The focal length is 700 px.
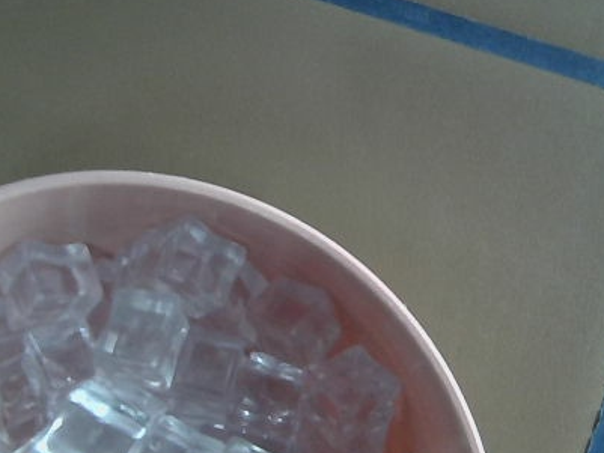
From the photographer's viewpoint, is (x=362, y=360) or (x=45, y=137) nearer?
(x=362, y=360)

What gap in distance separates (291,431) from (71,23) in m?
0.187

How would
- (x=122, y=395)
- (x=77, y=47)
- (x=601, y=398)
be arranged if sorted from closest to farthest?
1. (x=122, y=395)
2. (x=601, y=398)
3. (x=77, y=47)

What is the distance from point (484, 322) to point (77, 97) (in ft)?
0.616

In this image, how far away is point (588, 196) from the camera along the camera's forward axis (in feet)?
0.902

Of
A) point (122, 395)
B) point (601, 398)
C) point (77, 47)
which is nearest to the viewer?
point (122, 395)

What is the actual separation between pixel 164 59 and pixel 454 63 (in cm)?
11.6

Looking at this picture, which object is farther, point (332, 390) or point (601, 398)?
point (601, 398)

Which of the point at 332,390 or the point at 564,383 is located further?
the point at 564,383

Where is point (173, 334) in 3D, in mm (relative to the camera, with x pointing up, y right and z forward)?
(-34, -40, 217)

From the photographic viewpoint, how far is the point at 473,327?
274mm

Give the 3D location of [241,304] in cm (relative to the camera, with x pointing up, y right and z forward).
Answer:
(-2.5, -1.9, 22.2)

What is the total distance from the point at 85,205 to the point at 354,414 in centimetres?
10.6

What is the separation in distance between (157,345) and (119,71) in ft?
0.417

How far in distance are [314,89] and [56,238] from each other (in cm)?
11.9

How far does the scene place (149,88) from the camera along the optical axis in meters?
0.288

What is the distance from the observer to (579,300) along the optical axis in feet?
0.894

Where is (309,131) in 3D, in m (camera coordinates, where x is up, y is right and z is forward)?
(0.038, 0.003, 0.283)

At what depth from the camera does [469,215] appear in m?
0.277

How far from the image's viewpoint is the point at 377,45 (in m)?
0.284

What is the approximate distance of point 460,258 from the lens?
0.906 feet

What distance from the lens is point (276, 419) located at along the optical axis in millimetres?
221

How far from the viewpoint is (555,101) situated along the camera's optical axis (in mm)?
278
